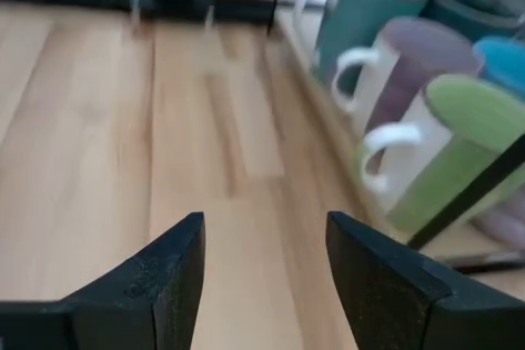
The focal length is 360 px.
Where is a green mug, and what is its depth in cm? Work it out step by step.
Pixel: (464, 121)
Edge pixels: (376, 194), (505, 91)
Size in the image = √((505 − 376)² + (194 − 91)²) = 165 px
Actual size ≈ 11.7 cm
Depth = focal length × actual size ÷ size in the image = 360 × 11.7 ÷ 165 = 25.5 cm
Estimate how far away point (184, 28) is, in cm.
53.7
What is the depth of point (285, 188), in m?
0.361
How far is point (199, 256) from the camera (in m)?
0.091
